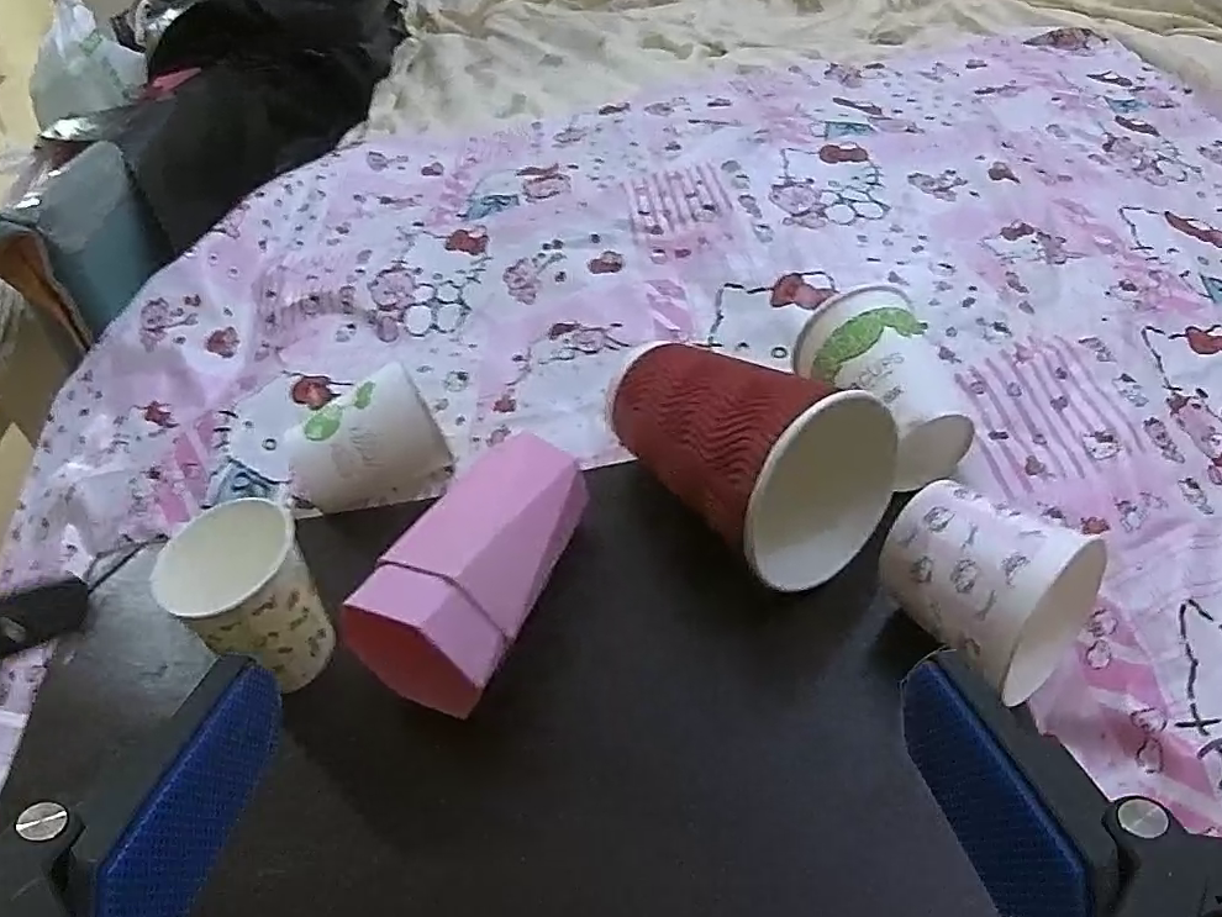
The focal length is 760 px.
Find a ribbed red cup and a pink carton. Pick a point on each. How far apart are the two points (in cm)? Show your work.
Ribbed red cup: at (699, 416), depth ≈ 31.5 cm
Pink carton: at (446, 600), depth ≈ 27.4 cm
Difference across the image ≈ 12.0 cm
Depth difference = 31.5 - 27.4 = 4.1 cm
Total distance = sqrt(difference across the image^2 + depth difference^2) = sqrt(12.0^2 + 4.1^2) = 12.7 cm
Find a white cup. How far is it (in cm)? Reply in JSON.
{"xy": [864, 338], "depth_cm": 33.8}
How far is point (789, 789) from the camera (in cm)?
24.7
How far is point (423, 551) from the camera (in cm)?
29.4
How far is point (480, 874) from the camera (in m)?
0.24
